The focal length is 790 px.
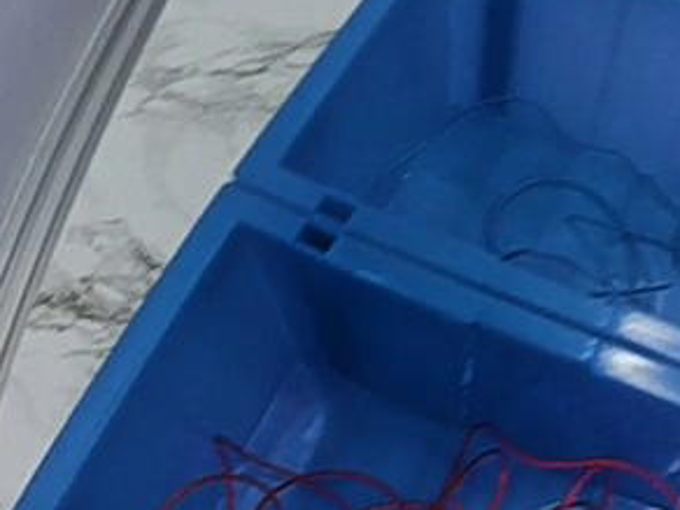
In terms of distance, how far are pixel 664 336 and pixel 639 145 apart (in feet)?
0.529

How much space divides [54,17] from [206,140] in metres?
0.148

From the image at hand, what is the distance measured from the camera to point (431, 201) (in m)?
0.361

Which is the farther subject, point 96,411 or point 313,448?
point 313,448

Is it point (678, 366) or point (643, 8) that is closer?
point (678, 366)

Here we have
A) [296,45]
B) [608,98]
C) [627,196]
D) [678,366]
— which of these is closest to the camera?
[678,366]

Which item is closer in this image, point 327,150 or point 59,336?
point 327,150

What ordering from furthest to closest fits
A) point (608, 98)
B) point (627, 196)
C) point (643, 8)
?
point (627, 196) → point (608, 98) → point (643, 8)

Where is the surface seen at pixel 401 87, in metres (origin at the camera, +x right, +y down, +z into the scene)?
(0.025, -0.069, 0.318)

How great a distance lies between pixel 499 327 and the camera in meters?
0.216

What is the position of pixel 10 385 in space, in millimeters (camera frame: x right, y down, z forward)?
(-154, 63, 344)

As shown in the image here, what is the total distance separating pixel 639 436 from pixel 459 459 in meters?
0.089

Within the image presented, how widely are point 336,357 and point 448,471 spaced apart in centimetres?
6.3

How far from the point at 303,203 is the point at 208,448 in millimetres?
105

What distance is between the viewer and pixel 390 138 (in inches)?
12.92

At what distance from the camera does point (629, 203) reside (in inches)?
13.73

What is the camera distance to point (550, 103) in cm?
35.1

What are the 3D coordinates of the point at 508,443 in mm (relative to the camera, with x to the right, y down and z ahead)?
(63, 74, 294)

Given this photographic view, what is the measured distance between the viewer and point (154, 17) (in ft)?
1.527

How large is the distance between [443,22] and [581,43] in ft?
0.198

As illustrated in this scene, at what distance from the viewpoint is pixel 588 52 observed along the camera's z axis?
1.025ft

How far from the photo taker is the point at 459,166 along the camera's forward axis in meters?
0.368

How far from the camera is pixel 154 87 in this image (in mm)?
418
